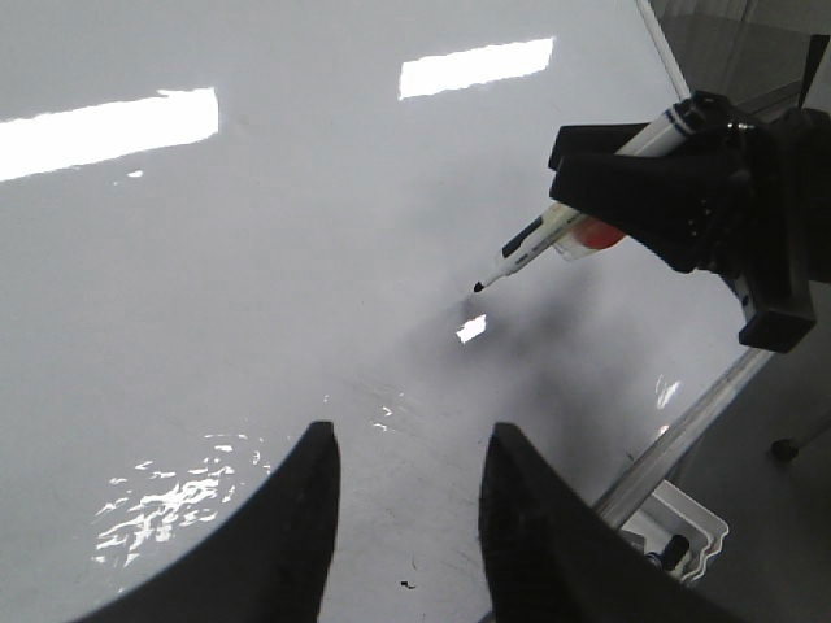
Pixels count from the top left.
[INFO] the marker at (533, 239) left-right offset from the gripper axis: 2.4 inches right
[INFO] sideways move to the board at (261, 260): 2.6 inches left
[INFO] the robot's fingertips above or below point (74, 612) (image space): above
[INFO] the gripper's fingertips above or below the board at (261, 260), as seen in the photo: below
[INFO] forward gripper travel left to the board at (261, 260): 7.0 inches
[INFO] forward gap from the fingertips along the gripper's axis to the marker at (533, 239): 8.2 inches
